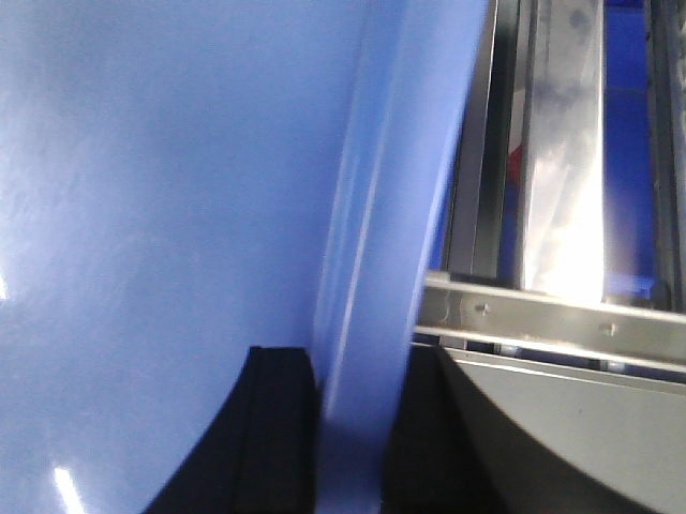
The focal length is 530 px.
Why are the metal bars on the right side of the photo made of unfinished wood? They are metal, not wood.
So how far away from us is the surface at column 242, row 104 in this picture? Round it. ~17 centimeters
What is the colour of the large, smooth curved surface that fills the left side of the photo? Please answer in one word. Blue
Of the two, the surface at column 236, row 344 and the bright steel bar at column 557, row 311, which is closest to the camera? the surface at column 236, row 344
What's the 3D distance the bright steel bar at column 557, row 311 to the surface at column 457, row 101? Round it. ~15 centimeters
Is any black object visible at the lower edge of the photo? Yes, a black object is visible at the lower edge.
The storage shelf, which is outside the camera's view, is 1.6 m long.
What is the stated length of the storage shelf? 1.6 m
